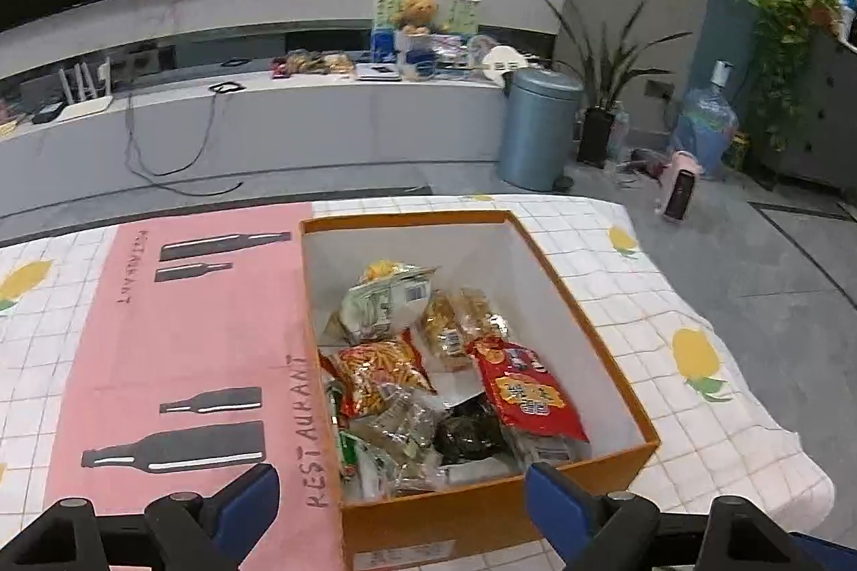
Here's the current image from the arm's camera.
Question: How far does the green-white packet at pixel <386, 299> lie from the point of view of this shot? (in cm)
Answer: That's 43 cm.

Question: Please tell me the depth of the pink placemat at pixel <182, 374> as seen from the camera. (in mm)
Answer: Estimated at 445 mm.

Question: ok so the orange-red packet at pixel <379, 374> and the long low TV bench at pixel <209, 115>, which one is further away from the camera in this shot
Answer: That would be the long low TV bench.

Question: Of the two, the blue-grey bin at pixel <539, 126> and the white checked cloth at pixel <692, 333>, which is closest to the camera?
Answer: The white checked cloth, I think.

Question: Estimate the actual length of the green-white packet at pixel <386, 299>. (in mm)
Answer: That's around 88 mm.

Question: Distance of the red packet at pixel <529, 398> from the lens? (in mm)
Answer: It's roughly 378 mm from the lens.

